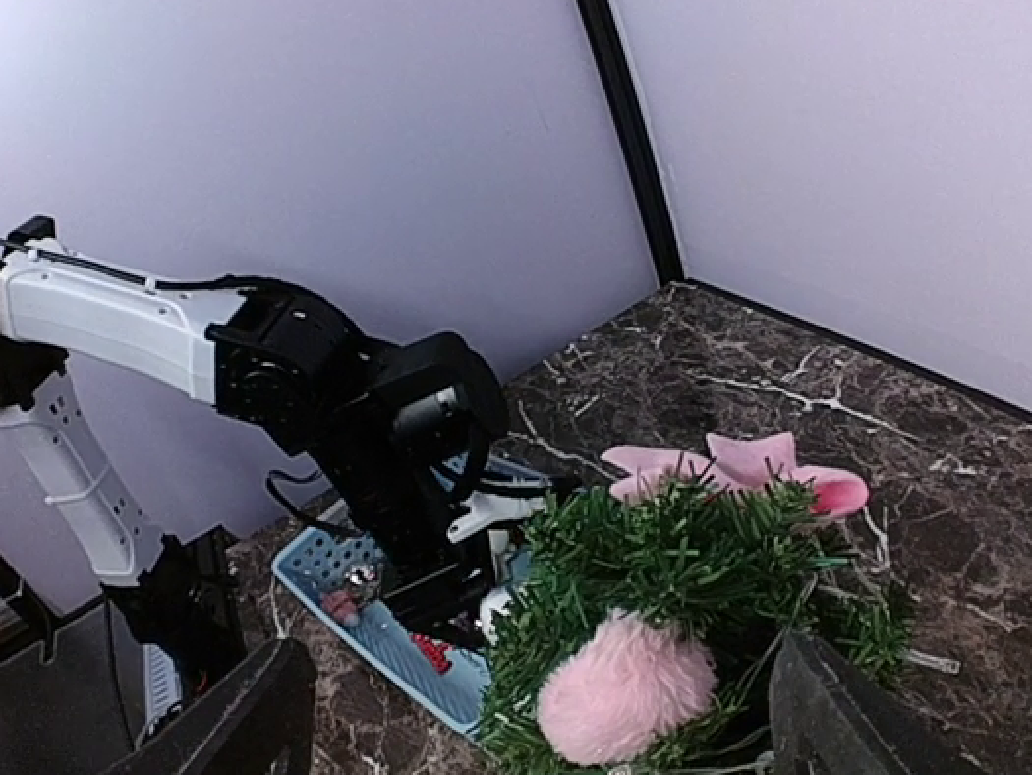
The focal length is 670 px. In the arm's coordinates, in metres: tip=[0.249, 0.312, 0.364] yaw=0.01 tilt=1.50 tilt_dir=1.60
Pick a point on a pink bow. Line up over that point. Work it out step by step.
Pink bow: at (740, 465)
Going straight down, the gripper lands: below the picture
Gap right in the picture ≈ 0.056 m
Gap up in the picture ≈ 0.160 m
Picture right, in the arm's axes = (cos(yaw), sin(yaw)) = (cos(0.01), sin(0.01)) = (1.000, 0.010)
Picture up, in the arm's axes = (-sin(yaw), cos(yaw)) = (-0.010, 1.000)
Move = gap right × picture right + gap up × picture up = 0.056 × (1.000, 0.010) + 0.160 × (-0.010, 1.000) = (0.054, 0.161) m
Goal = tip + move = (0.249, 0.312) + (0.054, 0.161) = (0.303, 0.473) m
Length of the move = √(0.054² + 0.161²) = 0.170 m
Lined up to begin with (within 0.02 m)? 0.170 ≥ 0.02, so no
